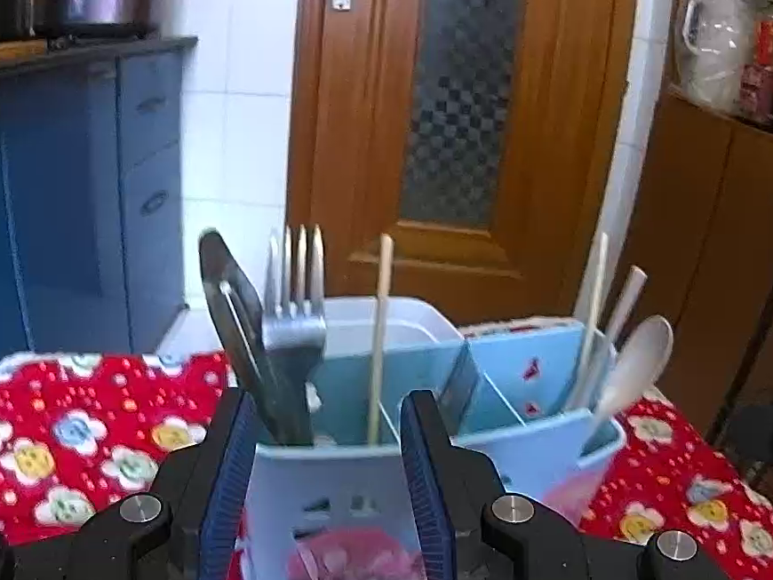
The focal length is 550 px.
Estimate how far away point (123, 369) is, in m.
0.414
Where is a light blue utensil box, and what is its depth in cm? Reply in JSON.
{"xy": [331, 537], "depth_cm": 20.4}
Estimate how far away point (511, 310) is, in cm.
153.8
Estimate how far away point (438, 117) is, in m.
1.350
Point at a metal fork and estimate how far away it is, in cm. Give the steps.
Location: (291, 325)
Edges: (262, 335), (326, 335)
Size in the image = 326 − 262 = 64 px
True size ≈ 2.6 cm
Distance = focal length × true size ÷ size in the image = 550 × 2.6 ÷ 64 = 22.3 cm
